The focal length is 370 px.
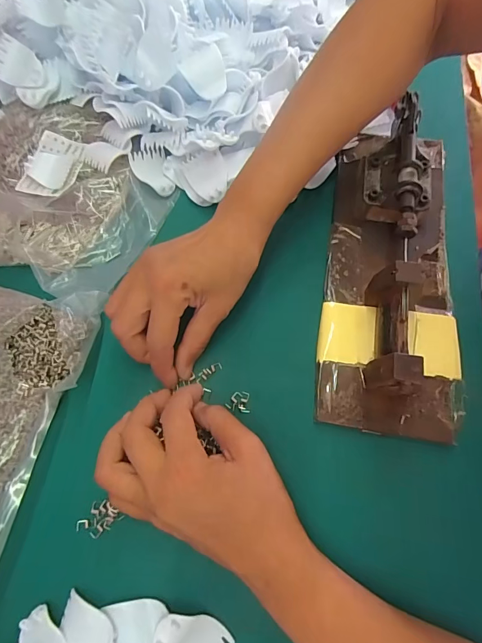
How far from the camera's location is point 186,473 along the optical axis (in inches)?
8.55

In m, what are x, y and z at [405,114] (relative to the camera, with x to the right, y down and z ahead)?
(0.138, -0.174, 0.313)

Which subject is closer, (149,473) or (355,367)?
(149,473)

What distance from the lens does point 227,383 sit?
0.298 meters

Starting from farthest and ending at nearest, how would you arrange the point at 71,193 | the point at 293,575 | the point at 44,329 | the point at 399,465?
1. the point at 71,193
2. the point at 44,329
3. the point at 399,465
4. the point at 293,575

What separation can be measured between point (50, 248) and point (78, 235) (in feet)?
0.091

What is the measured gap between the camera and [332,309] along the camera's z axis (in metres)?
0.307

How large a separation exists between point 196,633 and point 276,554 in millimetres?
84

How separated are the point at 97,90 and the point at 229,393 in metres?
0.322

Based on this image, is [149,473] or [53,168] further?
[53,168]

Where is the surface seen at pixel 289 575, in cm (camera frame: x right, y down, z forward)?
(2.8, 14.4, 21.1)

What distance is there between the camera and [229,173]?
345 mm

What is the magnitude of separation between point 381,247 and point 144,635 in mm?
337

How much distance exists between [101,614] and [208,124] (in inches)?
15.85

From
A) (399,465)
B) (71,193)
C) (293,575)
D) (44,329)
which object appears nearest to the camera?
(293,575)

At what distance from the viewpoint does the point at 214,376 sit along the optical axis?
30.1cm

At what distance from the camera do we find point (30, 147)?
0.365 meters

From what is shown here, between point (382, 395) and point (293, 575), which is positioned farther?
point (382, 395)

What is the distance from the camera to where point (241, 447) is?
24.1cm

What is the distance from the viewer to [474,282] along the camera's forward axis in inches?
33.79

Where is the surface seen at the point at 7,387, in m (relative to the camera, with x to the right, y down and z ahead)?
(-0.188, 0.053, 0.300)

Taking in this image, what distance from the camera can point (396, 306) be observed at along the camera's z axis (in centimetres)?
27.1

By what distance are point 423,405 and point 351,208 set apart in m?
0.182
